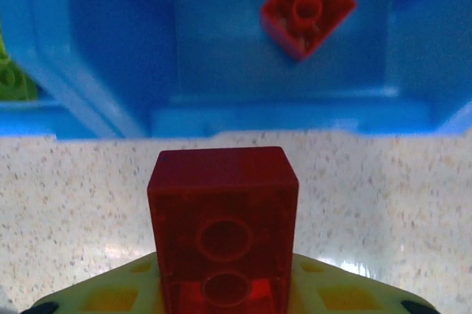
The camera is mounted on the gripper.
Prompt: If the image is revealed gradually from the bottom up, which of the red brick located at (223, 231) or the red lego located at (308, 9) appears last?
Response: The red lego

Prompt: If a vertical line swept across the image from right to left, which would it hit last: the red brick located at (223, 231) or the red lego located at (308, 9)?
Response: The red brick

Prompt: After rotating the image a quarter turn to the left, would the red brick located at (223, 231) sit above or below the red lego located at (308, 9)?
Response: Below

